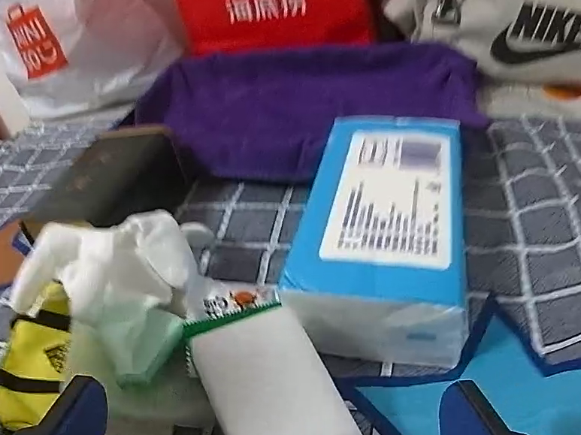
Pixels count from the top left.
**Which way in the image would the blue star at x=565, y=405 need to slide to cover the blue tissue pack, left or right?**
left

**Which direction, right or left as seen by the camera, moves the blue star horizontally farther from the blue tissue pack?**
right

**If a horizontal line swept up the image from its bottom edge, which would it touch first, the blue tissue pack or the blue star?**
the blue star

